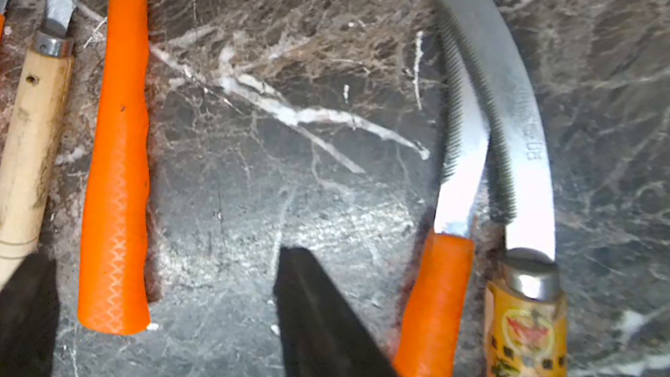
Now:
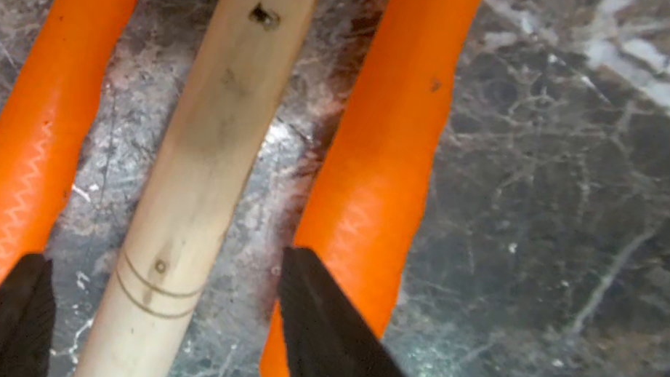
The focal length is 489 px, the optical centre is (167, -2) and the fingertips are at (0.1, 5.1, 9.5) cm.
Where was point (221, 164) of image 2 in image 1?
[20, 161]
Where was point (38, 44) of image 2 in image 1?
out of view
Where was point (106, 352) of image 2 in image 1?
out of view
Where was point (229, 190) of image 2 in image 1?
[27, 175]
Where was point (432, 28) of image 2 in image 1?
[115, 78]
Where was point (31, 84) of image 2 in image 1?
out of view
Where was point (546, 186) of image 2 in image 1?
[225, 171]
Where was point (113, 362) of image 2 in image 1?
out of view
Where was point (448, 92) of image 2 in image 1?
[133, 112]
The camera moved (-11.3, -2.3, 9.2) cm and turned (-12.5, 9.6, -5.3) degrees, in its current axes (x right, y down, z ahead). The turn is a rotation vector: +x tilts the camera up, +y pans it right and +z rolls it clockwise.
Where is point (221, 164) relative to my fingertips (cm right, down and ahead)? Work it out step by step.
In image 1: (20, 161)
Lens distortion: small
With the camera's turn undone = (20, 161) rotated by (12.5, -9.6, 5.3) degrees = (-76, 38)
Disparity in x = -76 - 221 = -297 px
Pixels from centre = -76 - 167 = -243 px
Depth = (focal length * move right - pixels from centre * move ahead) / disparity = (489 * (-11.3) - (-243) * 9.2) / (-297) = (-5525.7 - (-2235.6)) / (-297) = -3290.1 / (-297) = 11.1 cm
Right of the camera ~ 1.2 cm
Down from the camera ~ 3.5 cm
Offset = (right, down, depth) - fingertips = (1.2, 3.5, 11.1) - (0.1, 5.1, 9.5) = (1.1, -1.6, 1.6) cm
If I closed now, would that point be between the fingertips? no
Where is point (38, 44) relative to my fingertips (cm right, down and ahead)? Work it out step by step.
In image 1: out of view, so can't triangulate
Estimated depth ~ 12.2 cm
Right of the camera = (x - centre x) * depth / focal length = (38 - 167) * 12.2 / 489 = -3.2 cm
Down from the camera = (y - centre y) * depth / focal length = (44 - (-2)) * 12.2 / 489 = 1.1 cm
Offset = (right, down, depth) - fingertips = (-3.2, 1.1, 12.2) - (0.1, 5.1, 9.5) = (-3.3, -4.0, 2.7) cm
If I closed now, would that point be between the fingertips? no
